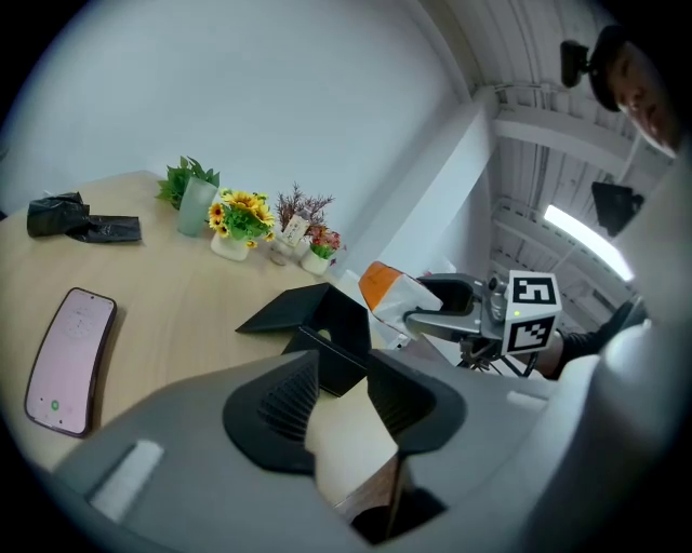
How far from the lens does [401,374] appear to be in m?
0.067

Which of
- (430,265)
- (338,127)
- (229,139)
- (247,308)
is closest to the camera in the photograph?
(247,308)

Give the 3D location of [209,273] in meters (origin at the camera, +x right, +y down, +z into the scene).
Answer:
(-0.283, -0.002, 0.281)

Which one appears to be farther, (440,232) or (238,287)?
(440,232)

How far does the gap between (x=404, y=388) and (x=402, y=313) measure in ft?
0.502

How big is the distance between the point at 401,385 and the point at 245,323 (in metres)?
0.263

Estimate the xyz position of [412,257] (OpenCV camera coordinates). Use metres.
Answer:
(0.518, -0.132, 1.203)

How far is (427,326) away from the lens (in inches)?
7.31

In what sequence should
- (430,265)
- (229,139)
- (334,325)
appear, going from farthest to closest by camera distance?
1. (430,265)
2. (229,139)
3. (334,325)

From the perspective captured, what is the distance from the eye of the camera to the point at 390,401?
0.242 ft

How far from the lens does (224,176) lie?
602 millimetres

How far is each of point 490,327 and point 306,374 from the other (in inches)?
7.94

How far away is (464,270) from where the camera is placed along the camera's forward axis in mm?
2803

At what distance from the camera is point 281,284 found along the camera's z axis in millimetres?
438

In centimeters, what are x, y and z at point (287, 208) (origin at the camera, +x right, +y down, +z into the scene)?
(-19.9, -22.5, 51.7)

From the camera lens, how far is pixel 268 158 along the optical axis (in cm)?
66.1

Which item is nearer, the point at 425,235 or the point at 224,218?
the point at 224,218

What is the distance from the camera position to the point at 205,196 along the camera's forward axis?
0.304 m

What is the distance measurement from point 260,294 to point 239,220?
0.581ft

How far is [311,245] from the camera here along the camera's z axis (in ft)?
2.084

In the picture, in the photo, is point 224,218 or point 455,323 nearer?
point 455,323

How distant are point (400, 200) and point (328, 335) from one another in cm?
103.9

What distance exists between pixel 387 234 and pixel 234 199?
0.915m
